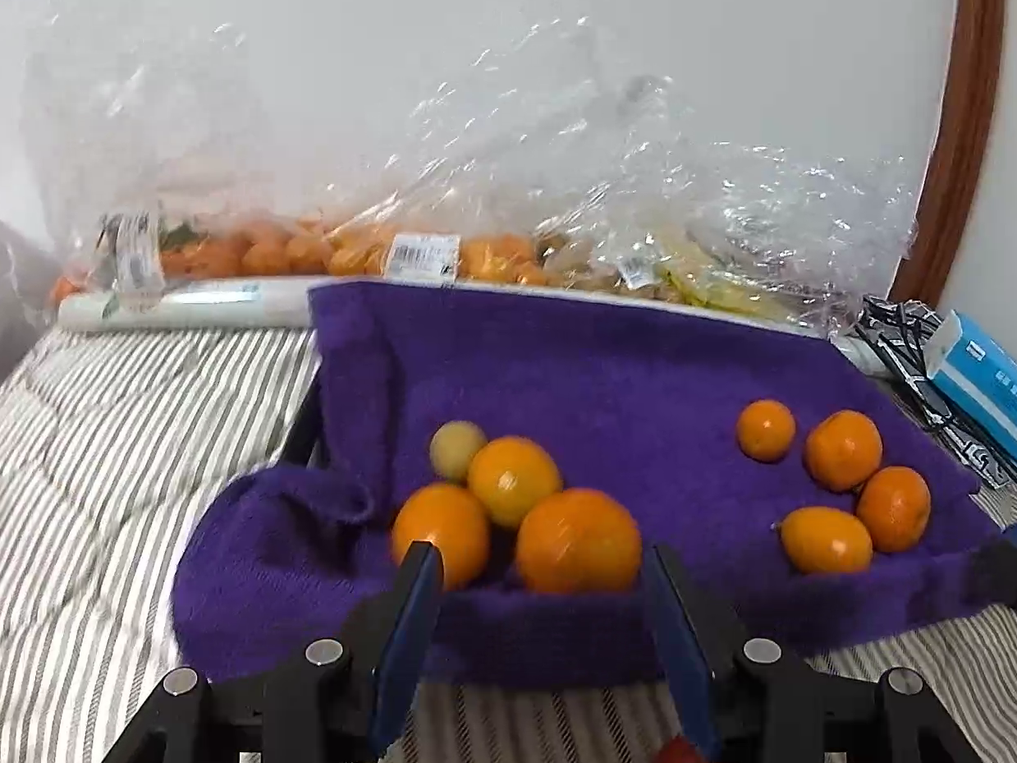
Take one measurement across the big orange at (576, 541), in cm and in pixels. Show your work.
Real size: about 4.1 cm
Endpoints: (515, 541), (641, 541)
Size in the image = 641 - 515 = 126 px
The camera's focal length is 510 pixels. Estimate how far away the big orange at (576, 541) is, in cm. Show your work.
Distance = focal length * real size / size in the image = 510 * 4.1 / 126 = 16.6 cm
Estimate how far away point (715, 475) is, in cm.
23.9
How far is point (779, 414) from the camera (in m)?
0.243
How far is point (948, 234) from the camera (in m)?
0.494
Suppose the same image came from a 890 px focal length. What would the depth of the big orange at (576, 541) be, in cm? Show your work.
Distance = focal length * real size / size in the image = 890 * 4.1 / 126 = 29.0 cm
